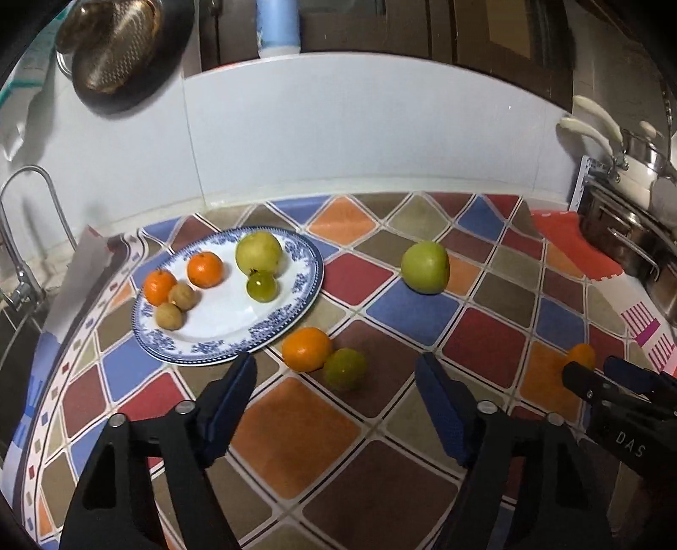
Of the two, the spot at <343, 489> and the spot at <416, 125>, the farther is the spot at <416, 125>.
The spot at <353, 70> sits 9.8 inches from the camera.
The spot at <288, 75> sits 9.6 inches from the camera.
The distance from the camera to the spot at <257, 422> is 6.0 inches.
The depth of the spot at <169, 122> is 9.9 inches.
